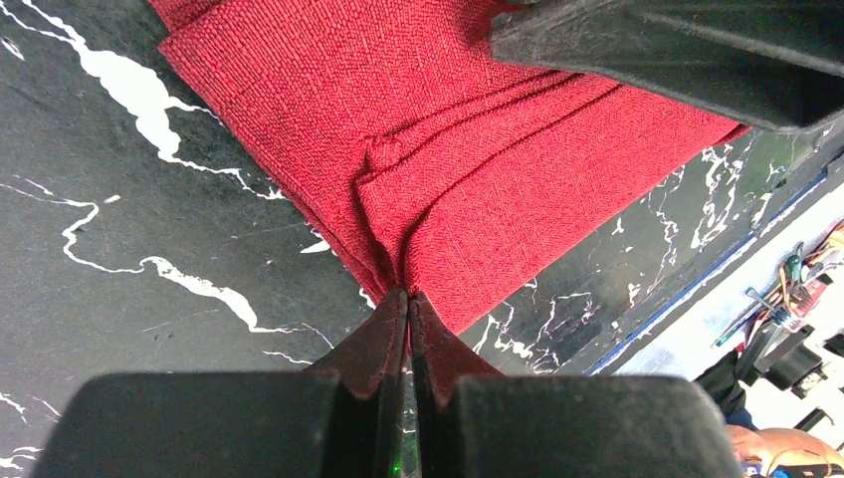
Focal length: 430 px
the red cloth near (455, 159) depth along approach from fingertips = 2.9 cm
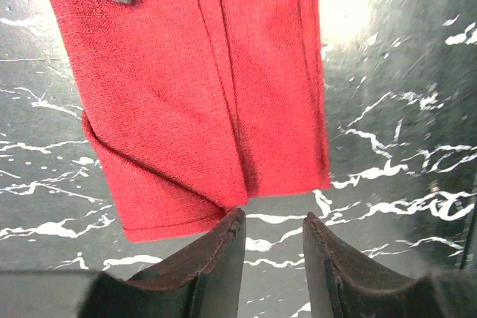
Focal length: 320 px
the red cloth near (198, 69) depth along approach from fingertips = 9.9 cm
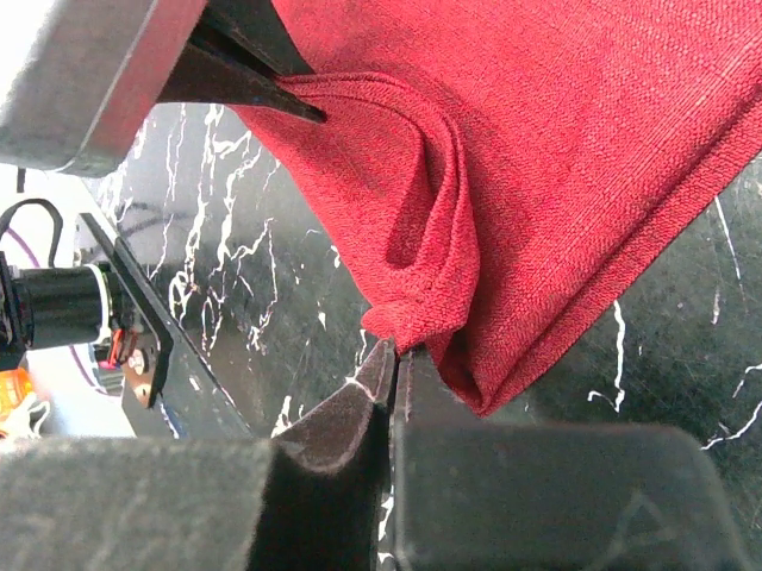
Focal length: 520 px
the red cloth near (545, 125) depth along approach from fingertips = 5.4 cm
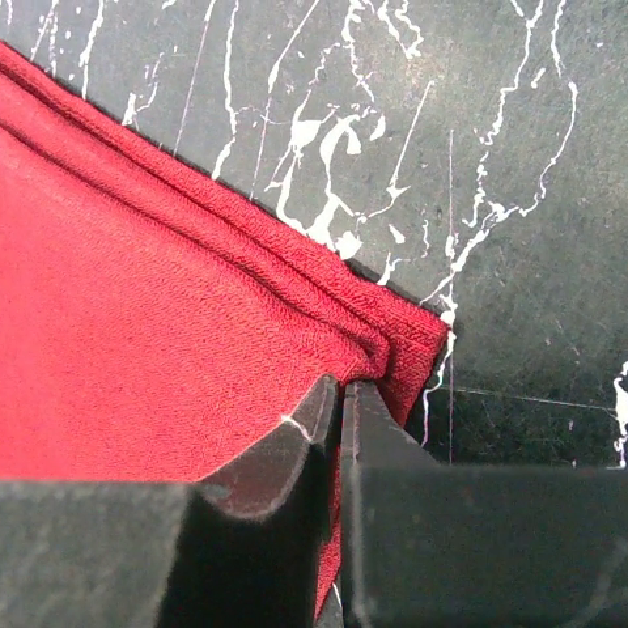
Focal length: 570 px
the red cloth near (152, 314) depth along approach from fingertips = 4.6 cm
